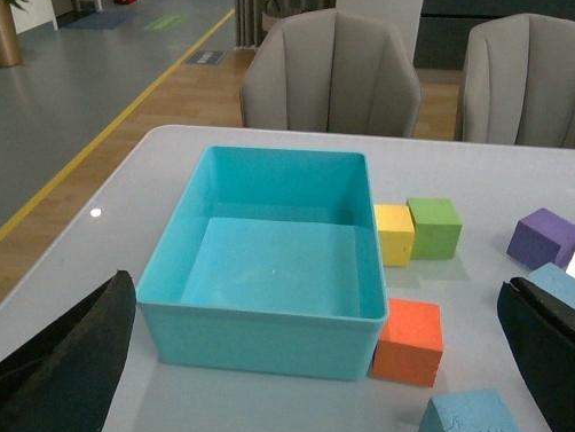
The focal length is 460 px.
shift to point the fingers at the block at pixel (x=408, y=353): Right: 12.2 cm, down: 28.2 cm.
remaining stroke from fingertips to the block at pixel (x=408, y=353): 22.5 cm.
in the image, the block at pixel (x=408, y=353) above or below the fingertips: Below.
